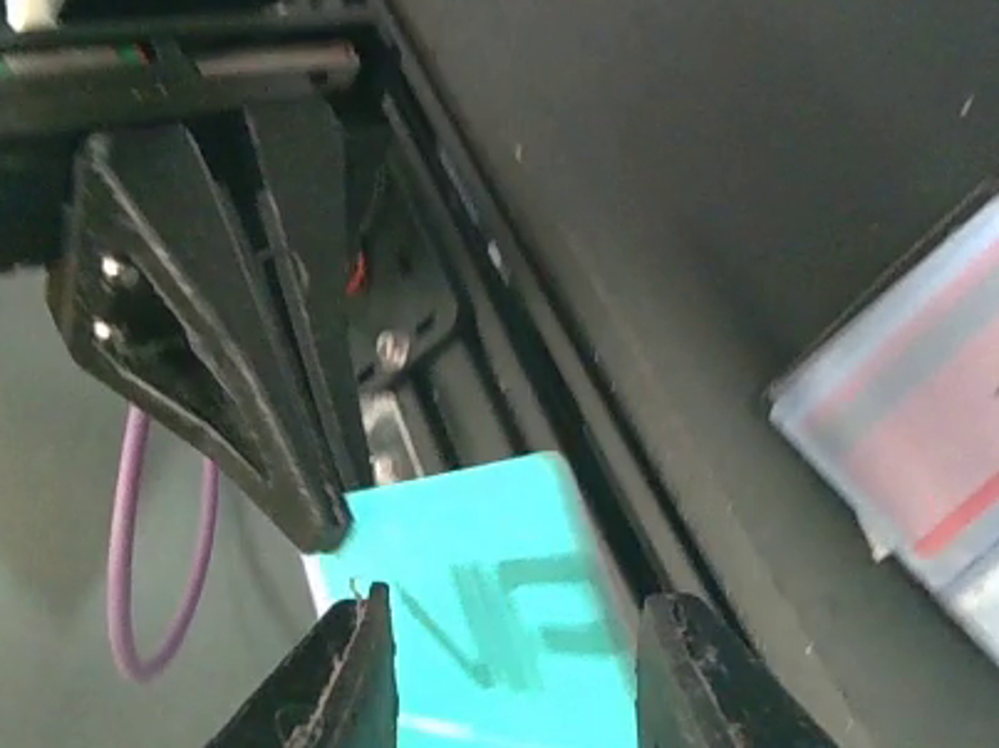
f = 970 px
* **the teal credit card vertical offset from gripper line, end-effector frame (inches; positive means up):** -1.3
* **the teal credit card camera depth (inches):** 5.3
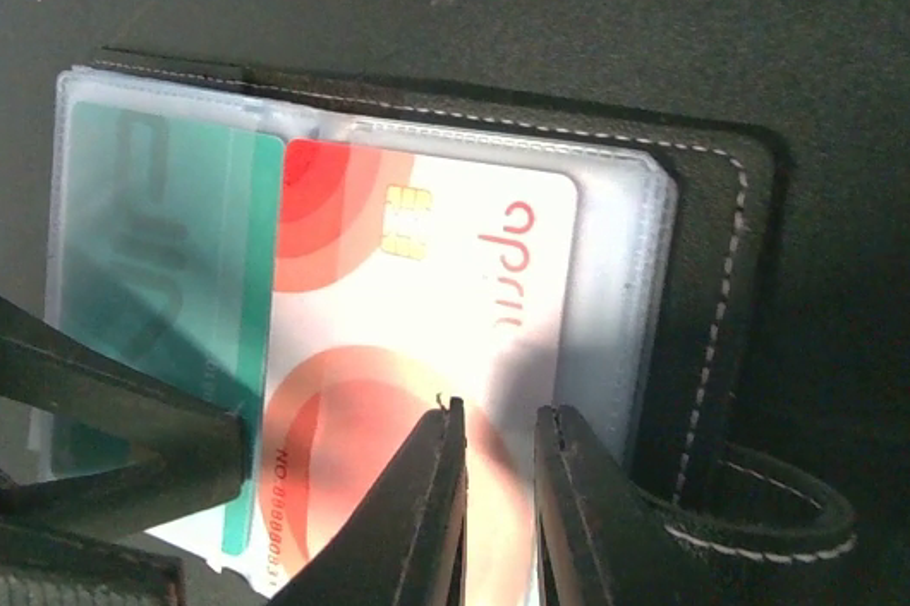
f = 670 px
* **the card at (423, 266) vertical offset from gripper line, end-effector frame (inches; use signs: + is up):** 0.7
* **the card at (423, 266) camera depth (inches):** 4.1
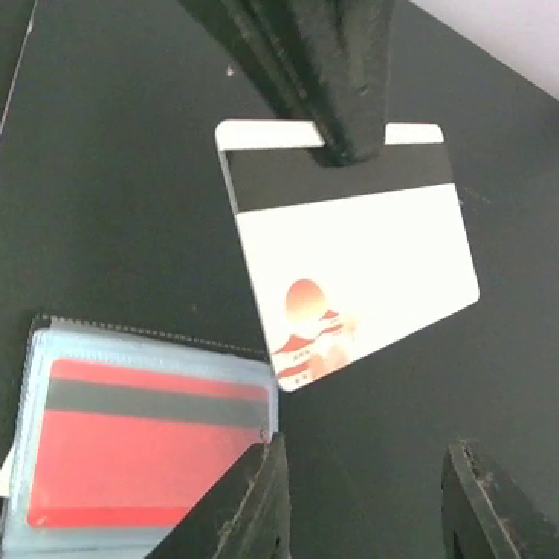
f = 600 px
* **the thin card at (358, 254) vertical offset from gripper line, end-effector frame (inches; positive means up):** 0.6
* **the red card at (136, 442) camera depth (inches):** 8.1
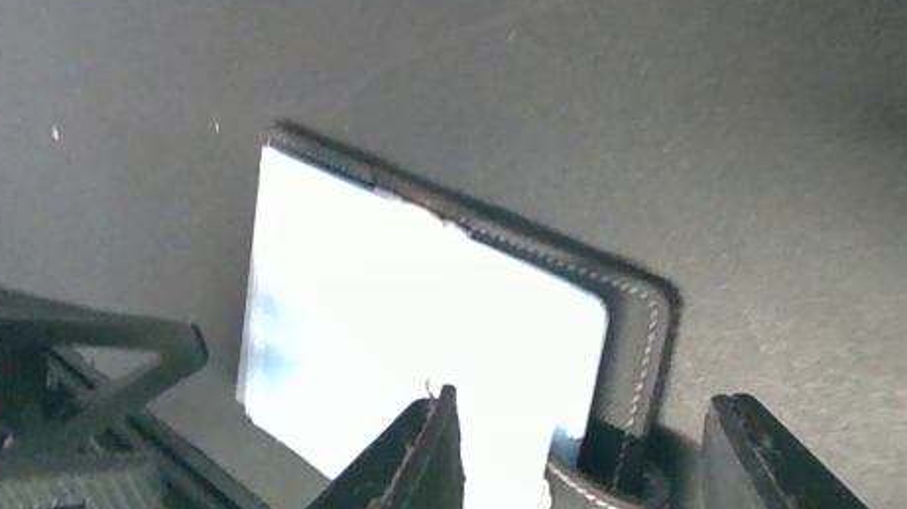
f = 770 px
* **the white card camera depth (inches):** 8.5
